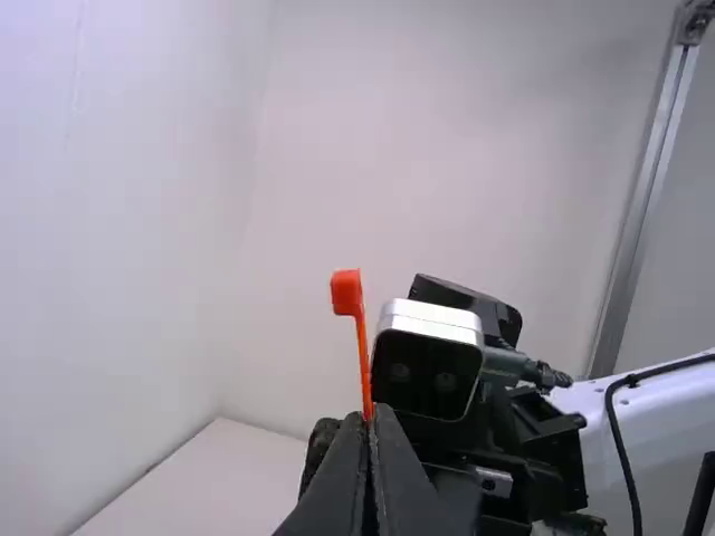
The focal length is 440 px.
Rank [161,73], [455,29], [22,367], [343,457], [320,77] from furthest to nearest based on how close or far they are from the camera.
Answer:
1. [320,77]
2. [455,29]
3. [161,73]
4. [22,367]
5. [343,457]

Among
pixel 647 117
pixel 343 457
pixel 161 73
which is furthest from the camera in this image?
pixel 647 117

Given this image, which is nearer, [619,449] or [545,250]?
[619,449]

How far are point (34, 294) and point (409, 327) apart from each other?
21.27 inches

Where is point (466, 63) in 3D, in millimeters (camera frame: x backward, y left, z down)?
(-891, -204, -430)

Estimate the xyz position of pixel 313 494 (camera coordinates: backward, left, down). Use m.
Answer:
(-0.060, 0.007, 0.031)

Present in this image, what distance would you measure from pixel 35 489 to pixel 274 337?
510mm

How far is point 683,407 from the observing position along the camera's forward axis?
0.289 m

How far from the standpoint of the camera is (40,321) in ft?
1.738

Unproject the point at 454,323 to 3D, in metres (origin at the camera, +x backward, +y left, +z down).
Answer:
(-0.173, -0.034, 0.020)

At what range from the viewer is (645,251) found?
0.812 m

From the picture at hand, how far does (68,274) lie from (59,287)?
0.80 inches

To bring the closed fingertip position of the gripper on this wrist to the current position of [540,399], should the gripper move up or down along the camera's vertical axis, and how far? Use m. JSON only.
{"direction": "down", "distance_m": 0.054}

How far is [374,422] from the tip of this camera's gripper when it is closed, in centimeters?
1.3

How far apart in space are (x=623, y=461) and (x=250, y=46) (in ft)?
3.114

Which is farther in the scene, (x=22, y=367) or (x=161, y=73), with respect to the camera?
(x=161, y=73)

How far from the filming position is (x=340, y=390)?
3.231 feet

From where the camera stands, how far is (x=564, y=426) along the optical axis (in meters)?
0.272

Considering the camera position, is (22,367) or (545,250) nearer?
(22,367)

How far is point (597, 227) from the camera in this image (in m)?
0.864

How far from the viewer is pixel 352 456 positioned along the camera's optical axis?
0.070 m

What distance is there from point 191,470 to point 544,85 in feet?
3.330

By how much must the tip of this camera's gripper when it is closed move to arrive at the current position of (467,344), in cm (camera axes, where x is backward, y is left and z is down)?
(-6.9, -3.7, -0.7)

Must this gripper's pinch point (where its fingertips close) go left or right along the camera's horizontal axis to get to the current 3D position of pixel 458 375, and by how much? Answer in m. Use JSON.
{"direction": "right", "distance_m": 0.035}

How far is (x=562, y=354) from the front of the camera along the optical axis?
2.915 ft

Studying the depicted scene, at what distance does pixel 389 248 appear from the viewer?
94.4cm

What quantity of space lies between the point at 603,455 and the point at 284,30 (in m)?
1.001
